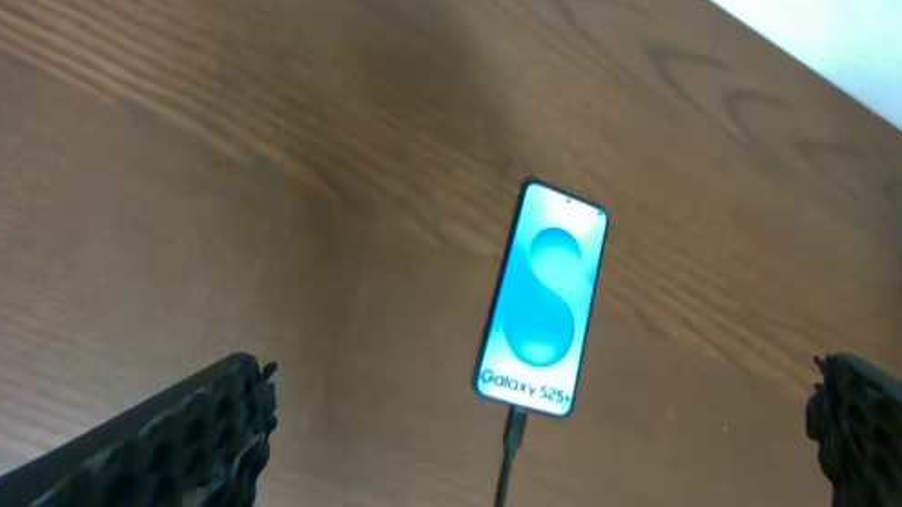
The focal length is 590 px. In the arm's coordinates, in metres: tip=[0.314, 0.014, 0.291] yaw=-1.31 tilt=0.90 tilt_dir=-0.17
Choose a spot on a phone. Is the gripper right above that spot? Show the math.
Phone: at (529, 360)
Where the gripper would land: (294, 384)
Error right in the image ~ 0.147 m
Error up in the image ~ 0.018 m
Image right, in the arm's axes = (cos(yaw), sin(yaw)) = (cos(-1.31), sin(-1.31)) = (0.258, -0.966)
Image up, in the arm's axes = (-sin(yaw), cos(yaw)) = (0.966, 0.258)
Move = error right * image right + error up * image up = 0.147 * (0.258, -0.966) + 0.018 * (0.966, 0.258) = (0.055, -0.137) m
Goal = tip + move = (0.314, 0.014) + (0.055, -0.137) = (0.369, -0.123) m
Length of the move = sqrt(0.055**2 + (-0.137)**2) = 0.148 m
Lined up (within 0.02 m)? 0.148 >= 0.02, so no
